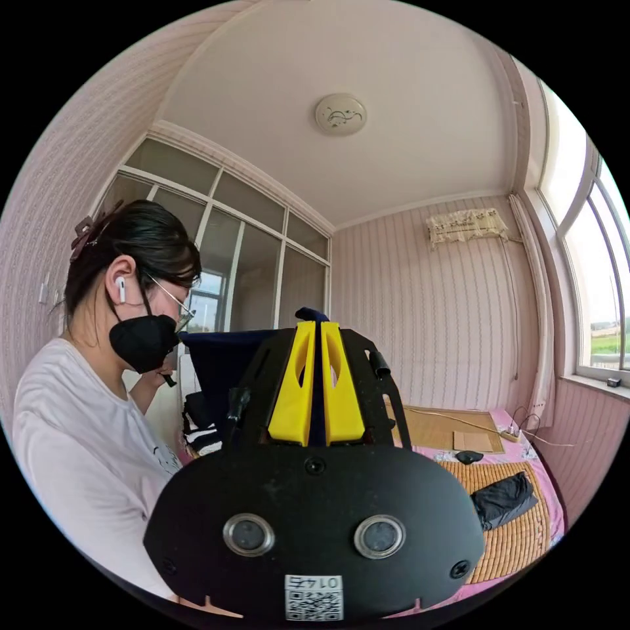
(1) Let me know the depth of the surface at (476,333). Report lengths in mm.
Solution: 1575
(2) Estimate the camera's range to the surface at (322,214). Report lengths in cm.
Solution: 246.0
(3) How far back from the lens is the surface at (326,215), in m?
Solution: 2.491
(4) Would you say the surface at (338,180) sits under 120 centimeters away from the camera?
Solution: No.
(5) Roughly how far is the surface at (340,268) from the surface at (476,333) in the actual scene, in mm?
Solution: 2041
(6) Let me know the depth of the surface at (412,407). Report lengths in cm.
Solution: 178.1
